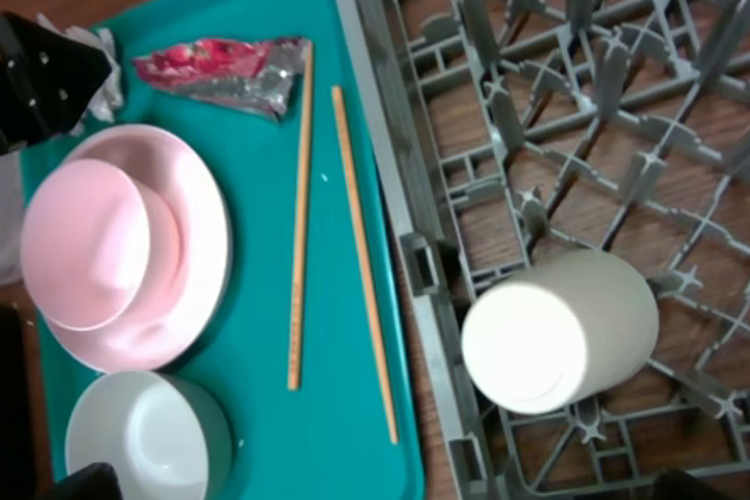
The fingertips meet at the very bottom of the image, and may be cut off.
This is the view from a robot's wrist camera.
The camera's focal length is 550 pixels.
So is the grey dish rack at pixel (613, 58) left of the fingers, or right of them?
right
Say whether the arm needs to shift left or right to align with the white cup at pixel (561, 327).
right
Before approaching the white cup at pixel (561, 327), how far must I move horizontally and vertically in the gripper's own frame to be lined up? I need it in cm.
right: 7.0 centimeters; down: 3.1 centimeters
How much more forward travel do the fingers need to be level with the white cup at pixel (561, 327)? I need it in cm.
~12.1 centimeters
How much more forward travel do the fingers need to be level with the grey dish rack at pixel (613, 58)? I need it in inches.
~7.4 inches
